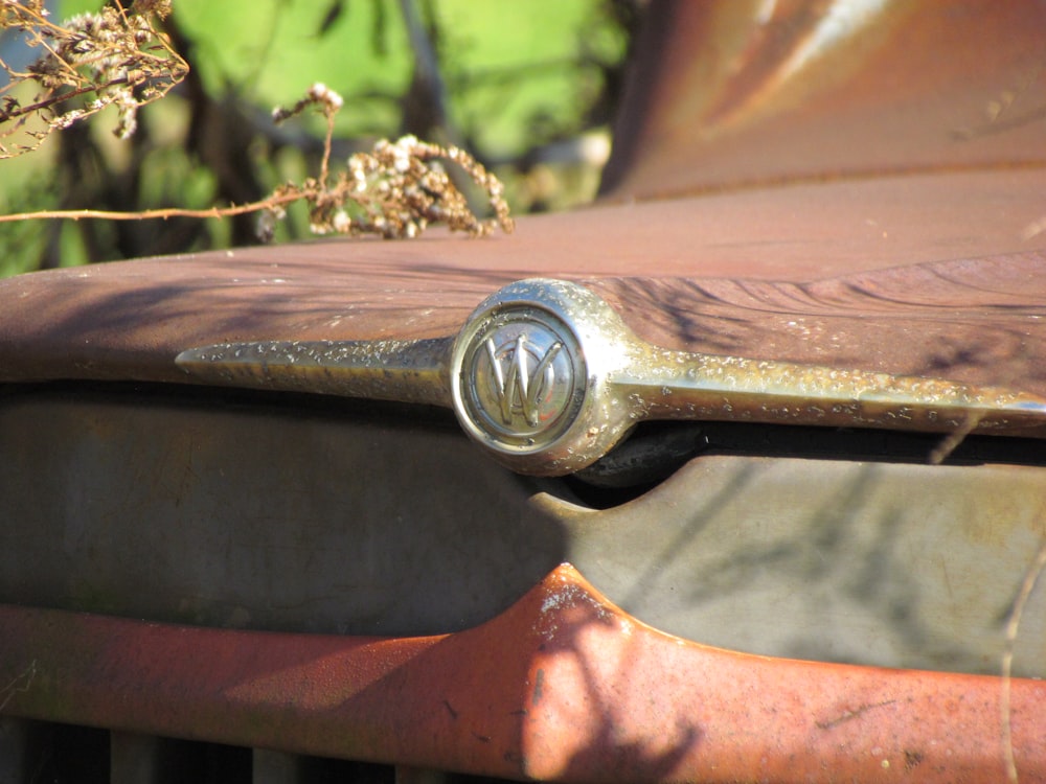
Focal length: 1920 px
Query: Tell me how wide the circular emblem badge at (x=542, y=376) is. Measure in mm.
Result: 100 mm
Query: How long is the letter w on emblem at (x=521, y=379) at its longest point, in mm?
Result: 45 mm
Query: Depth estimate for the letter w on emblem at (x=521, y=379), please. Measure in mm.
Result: 964 mm
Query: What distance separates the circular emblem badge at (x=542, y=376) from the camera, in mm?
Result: 966 mm
